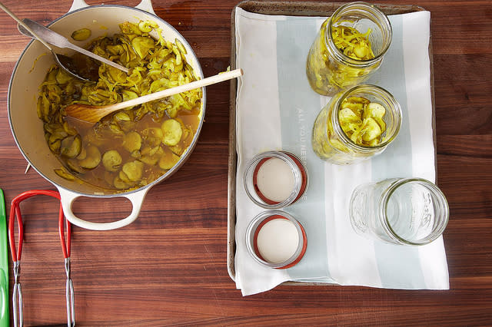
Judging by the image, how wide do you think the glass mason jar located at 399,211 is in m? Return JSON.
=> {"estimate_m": 0.091}
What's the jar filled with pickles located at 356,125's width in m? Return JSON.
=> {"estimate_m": 0.095}
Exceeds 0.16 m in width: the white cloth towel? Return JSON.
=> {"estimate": true}
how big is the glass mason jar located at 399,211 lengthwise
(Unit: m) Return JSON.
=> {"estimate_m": 0.139}
